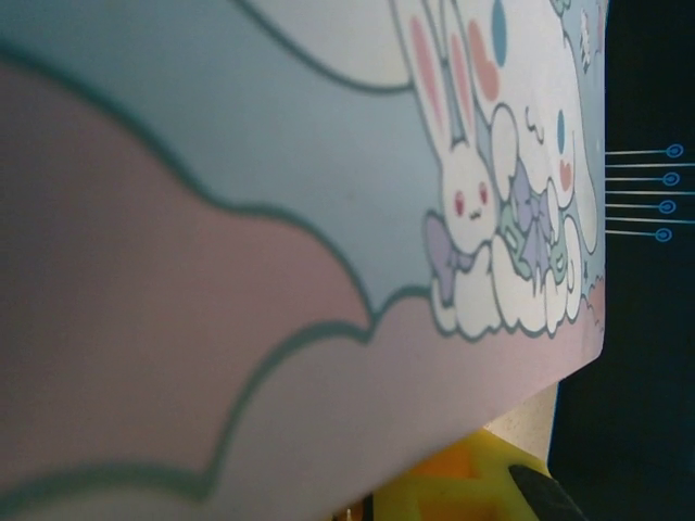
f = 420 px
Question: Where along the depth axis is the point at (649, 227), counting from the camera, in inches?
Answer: 22 in

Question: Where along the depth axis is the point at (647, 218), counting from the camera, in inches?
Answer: 22 in

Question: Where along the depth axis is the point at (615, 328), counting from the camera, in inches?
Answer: 23 in

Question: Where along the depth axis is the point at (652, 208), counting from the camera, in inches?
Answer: 22 in

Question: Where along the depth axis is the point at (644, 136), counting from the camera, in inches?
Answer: 23 in

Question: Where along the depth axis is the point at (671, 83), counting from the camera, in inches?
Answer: 22 in

